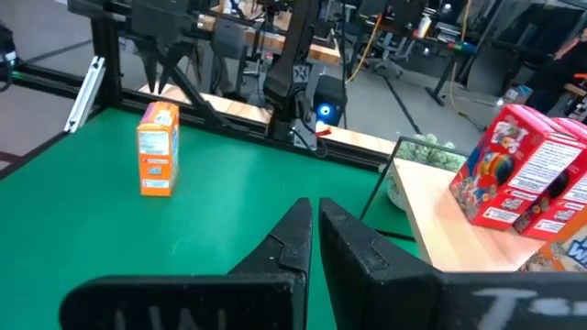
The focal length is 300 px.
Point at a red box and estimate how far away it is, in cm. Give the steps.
Position in the image: (523, 154)
Opposite edges: (466, 217), (550, 120)
Apparent size = √((550 - 466)² + (217 - 120)²) = 128 px
True size ≈ 12.8 cm
Distance from the camera = focal length · true size / apparent size = 300 · 12.8 / 128 = 30.0 cm
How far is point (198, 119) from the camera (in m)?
0.641
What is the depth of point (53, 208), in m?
0.394
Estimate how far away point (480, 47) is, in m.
4.187
